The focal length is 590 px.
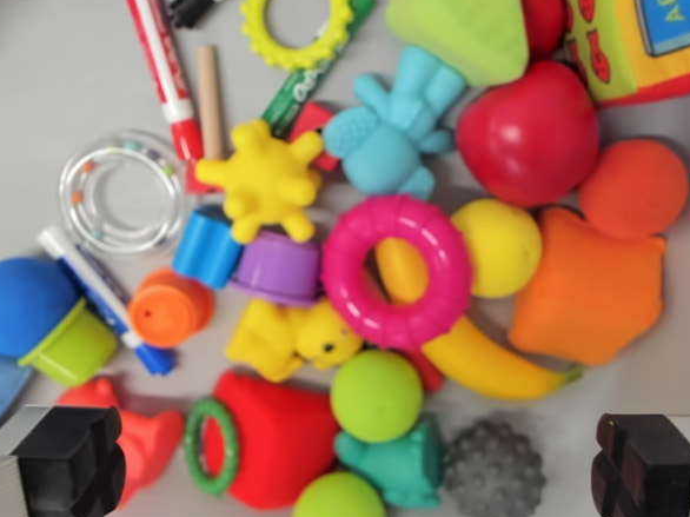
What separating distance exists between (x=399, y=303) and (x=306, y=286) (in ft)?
0.190

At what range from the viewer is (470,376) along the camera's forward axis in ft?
1.296

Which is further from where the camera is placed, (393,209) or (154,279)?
(154,279)

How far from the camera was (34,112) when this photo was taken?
1.274 ft

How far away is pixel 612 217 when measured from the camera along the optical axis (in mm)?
359

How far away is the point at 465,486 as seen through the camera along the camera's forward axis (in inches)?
15.43

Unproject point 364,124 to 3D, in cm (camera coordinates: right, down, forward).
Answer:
(1.0, -7.4, 35.2)

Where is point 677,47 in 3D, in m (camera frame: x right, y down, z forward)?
(0.158, -0.100, 0.303)

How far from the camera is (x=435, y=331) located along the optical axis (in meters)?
0.358

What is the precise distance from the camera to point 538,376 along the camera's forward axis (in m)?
0.402

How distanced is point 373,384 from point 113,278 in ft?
0.589

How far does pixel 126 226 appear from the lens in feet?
1.321

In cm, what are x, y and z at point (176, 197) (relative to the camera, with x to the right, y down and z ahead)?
(-10.3, -3.7, 39.3)

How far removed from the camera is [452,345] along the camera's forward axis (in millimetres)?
386

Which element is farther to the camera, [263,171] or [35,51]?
[35,51]

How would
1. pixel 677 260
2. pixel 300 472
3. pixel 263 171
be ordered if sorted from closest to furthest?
pixel 263 171 < pixel 677 260 < pixel 300 472

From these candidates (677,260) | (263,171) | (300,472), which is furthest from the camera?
(300,472)

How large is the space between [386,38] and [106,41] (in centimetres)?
16.1

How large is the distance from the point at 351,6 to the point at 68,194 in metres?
0.202

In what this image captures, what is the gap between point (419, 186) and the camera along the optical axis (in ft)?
1.207

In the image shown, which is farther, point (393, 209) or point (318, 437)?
point (318, 437)

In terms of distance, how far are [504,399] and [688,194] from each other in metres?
0.174

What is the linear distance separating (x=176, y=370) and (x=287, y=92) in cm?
19.8
